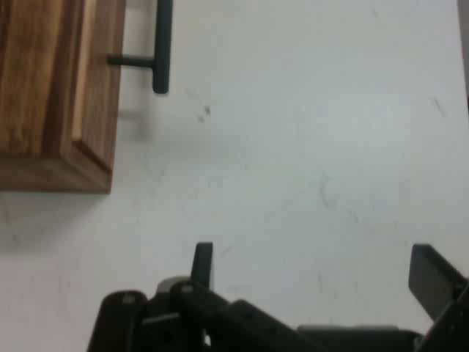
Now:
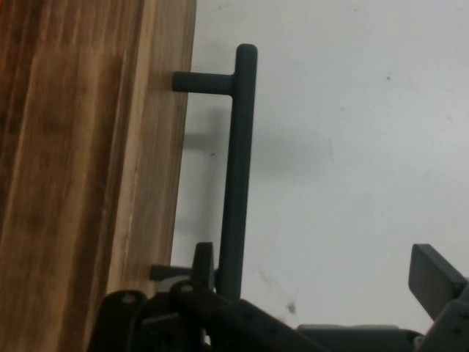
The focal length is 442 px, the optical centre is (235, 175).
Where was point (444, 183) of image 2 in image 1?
[310, 24]
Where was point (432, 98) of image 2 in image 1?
out of view
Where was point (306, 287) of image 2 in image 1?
[219, 92]
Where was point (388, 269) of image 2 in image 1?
[273, 78]
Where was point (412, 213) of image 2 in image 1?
[289, 43]
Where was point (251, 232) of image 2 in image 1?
[180, 58]
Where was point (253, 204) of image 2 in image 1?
[181, 41]
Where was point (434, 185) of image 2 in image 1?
[303, 25]
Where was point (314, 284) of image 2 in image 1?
[224, 90]
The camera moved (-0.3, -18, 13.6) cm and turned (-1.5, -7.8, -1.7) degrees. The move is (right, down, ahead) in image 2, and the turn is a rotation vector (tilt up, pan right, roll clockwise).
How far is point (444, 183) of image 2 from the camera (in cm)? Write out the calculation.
In image 1: (310, 24)
Lens distortion: small
With the camera's turn undone = (310, 24) rotated by (1.5, 7.8, 1.7) degrees = (380, 9)
Shift in y = 9 - 183 = -174 px
Pixels from centre = 9 - 175 = -166 px
Depth = (focal length · move down - pixels from centre · move ahead) / shift = (442 · (-18) - (-166) · 13.6) / (-174) = (-7956 - (-2257.6)) / (-174) = -5698.4 / (-174) = 32.7 cm
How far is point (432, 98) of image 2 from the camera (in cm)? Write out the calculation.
In image 1: out of view, so can't triangulate
Estimated depth ≈ 34.9 cm
